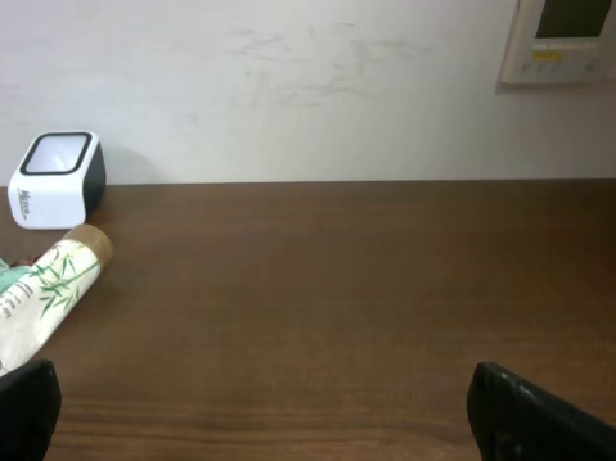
Judging by the image, how wide do you think the white barcode scanner is?
=> Somewhere near 4.5 inches.
What distance is the white barcode scanner from the camera at?
=> It's roughly 19.3 inches from the lens.
